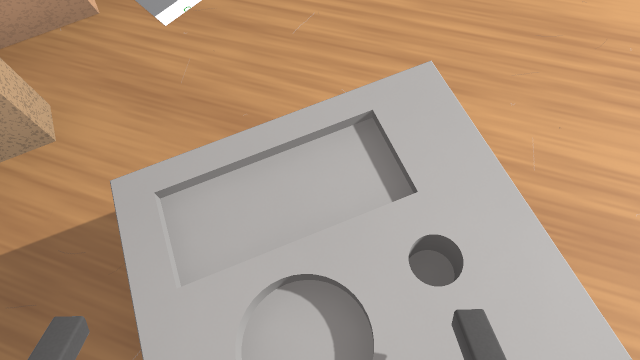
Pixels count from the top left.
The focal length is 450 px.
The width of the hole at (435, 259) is 2 centimetres.
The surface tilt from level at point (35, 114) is 90°.
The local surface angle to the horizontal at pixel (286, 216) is 0°.
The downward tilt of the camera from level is 63°.
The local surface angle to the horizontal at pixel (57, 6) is 71°.
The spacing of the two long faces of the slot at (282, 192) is 4 centimetres.
